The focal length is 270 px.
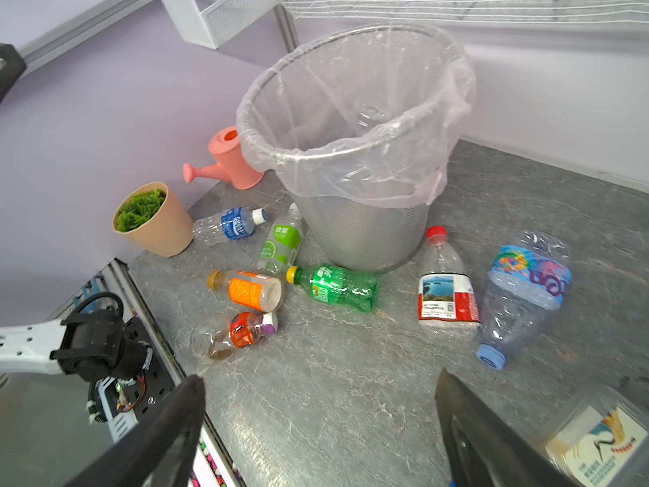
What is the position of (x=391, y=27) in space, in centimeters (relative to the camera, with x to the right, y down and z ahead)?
(9.2, -27.8, 37.3)

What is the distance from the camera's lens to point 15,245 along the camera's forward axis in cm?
54.7

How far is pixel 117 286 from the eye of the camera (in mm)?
647

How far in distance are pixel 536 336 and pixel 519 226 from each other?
0.176 m

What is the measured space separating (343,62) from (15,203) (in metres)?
0.675

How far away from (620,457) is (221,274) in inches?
21.96

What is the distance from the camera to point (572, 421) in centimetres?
29.5

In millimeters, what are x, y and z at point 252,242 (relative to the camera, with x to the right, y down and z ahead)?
(-163, -4, 612)

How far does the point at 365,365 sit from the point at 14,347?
19.07 inches

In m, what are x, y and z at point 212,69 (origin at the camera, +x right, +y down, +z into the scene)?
(-0.277, -0.402, 0.657)

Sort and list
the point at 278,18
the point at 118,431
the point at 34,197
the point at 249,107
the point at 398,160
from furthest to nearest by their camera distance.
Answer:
the point at 278,18 → the point at 34,197 → the point at 118,431 → the point at 249,107 → the point at 398,160

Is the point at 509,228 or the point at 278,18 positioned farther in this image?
the point at 278,18

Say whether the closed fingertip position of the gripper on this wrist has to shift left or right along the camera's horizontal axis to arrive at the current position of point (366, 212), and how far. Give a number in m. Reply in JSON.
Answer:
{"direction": "right", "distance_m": 0.054}

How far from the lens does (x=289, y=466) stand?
1.246ft

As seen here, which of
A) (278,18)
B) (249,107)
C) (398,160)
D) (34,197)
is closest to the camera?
(398,160)

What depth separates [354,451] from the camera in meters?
0.370

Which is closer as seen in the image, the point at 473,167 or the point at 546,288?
the point at 546,288

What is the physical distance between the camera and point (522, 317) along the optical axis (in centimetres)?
36.6

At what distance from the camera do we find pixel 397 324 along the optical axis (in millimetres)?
441

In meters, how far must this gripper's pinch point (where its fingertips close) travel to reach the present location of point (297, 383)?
0.373

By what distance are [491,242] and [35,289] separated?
0.953 m

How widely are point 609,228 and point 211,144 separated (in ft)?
2.517

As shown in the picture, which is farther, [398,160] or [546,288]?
[546,288]

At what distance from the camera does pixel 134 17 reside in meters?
0.521

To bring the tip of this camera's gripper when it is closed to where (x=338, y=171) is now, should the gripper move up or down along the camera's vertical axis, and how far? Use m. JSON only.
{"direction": "up", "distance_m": 0.117}

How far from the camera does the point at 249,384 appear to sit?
17.74 inches

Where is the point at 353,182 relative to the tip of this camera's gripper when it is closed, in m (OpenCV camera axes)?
(0.032, -0.109, 0.192)
